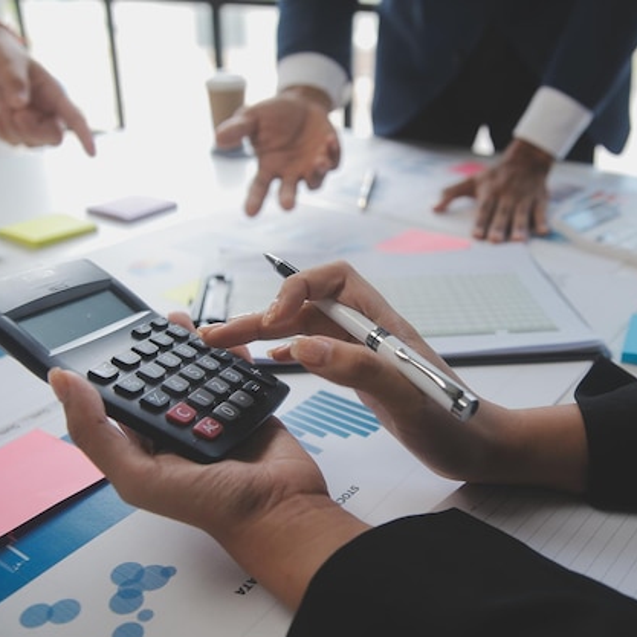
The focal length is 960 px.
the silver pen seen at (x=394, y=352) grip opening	1.1 cm
